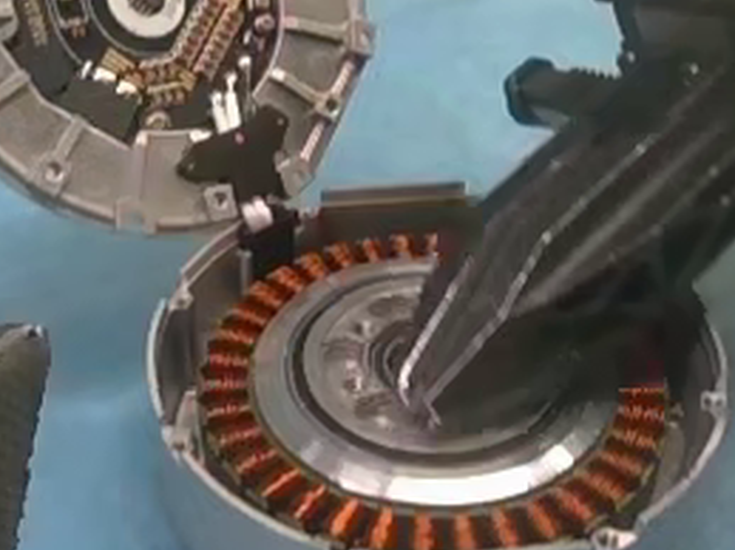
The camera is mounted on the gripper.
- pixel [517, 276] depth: 6.6 inches
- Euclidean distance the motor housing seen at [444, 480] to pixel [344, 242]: 2.4 inches
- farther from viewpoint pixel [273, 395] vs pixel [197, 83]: pixel [197, 83]
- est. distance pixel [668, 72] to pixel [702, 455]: 2.4 inches
